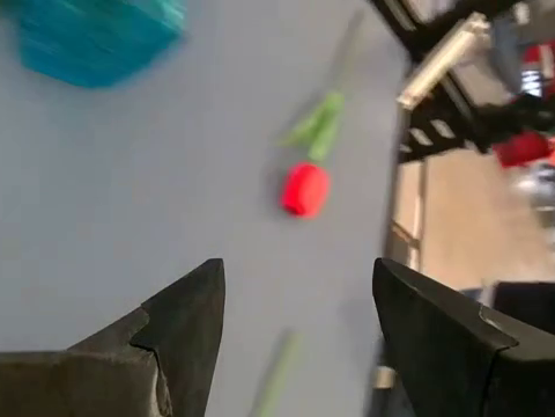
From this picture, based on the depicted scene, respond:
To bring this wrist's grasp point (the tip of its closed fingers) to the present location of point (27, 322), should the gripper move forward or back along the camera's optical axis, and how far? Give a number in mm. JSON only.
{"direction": "forward", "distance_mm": 71}

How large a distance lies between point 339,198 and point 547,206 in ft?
17.002

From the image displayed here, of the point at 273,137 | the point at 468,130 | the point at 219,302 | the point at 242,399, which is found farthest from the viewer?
the point at 468,130

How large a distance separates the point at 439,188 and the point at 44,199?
288.4 centimetres

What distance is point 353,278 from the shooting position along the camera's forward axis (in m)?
0.373

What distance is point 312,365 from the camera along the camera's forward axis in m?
0.310

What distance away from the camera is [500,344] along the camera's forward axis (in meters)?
0.061

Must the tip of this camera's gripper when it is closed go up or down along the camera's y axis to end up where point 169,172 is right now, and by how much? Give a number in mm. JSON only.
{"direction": "up", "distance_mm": 45}

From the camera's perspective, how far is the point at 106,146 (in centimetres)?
22.7

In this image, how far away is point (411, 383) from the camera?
8.5cm

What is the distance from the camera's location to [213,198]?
27.5 cm

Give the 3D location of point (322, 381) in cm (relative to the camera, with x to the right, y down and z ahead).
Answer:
(3.7, 14.6, 31.4)

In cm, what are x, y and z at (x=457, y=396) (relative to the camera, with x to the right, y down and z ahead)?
(3.3, 3.4, 6.9)

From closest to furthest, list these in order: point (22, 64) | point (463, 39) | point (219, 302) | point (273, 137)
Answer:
point (219, 302) < point (22, 64) < point (273, 137) < point (463, 39)

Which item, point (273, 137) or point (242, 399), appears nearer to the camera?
point (242, 399)

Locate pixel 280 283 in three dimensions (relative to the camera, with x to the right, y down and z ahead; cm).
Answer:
(0.2, 6.1, 30.4)

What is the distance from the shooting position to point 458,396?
6.8 centimetres

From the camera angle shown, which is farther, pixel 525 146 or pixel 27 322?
pixel 525 146

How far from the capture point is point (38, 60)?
19.2 centimetres

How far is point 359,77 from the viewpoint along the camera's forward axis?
18.44 inches

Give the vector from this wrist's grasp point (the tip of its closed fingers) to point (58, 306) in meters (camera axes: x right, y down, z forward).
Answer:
(-0.121, 0.031, 0.081)

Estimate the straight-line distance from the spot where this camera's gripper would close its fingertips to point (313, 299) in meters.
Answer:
0.228

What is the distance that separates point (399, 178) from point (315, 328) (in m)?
0.251

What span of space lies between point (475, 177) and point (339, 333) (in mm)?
3448

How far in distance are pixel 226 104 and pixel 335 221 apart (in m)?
0.155

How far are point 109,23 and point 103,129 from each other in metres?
0.083

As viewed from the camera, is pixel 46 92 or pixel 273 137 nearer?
pixel 46 92
